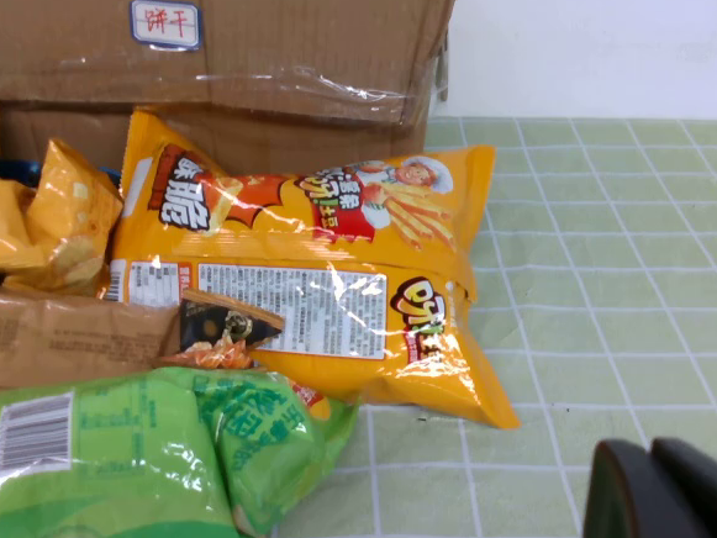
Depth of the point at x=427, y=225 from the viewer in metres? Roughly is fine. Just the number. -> 0.41
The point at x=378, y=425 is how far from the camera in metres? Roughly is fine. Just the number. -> 0.40
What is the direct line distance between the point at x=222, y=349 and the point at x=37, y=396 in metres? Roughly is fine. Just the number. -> 0.09
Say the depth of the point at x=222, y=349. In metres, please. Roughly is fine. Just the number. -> 0.37
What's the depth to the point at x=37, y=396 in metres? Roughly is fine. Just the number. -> 0.30
